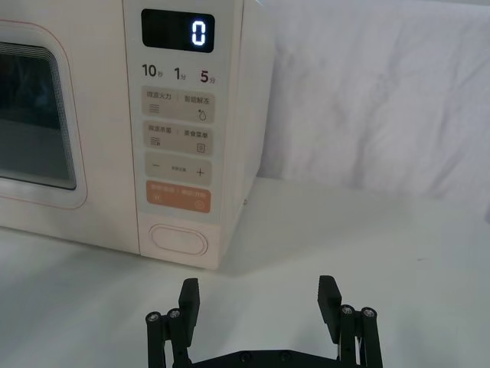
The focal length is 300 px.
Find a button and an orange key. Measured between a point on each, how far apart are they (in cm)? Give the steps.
Button: at (178, 240), depth ≈ 28.1 cm
Orange key: at (178, 198), depth ≈ 26.1 cm
Offset across the image ≈ 4.0 cm
Depth offset = 28.1 − 26.1 = 2.0 cm
Distance = √(offset across the image² + depth offset²) = √(4.0² + 2.0²) = 4.5 cm
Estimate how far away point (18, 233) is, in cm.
32.7
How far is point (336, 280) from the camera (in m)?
0.315
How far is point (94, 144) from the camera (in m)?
0.255
